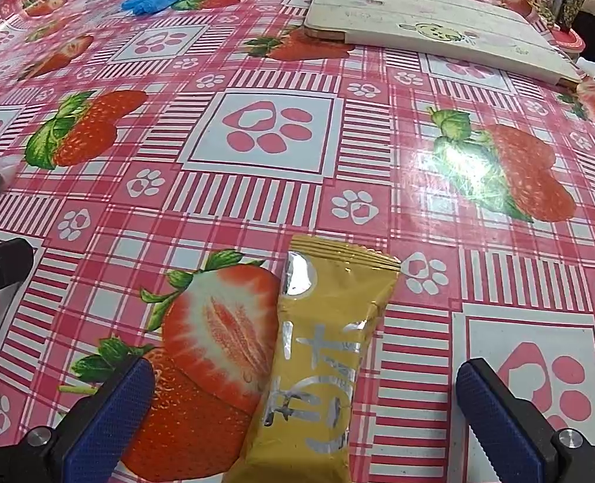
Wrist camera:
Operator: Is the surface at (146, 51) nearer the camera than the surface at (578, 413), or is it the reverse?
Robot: the surface at (578, 413)
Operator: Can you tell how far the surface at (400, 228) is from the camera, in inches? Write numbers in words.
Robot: six inches
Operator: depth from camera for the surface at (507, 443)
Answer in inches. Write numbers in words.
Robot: three inches
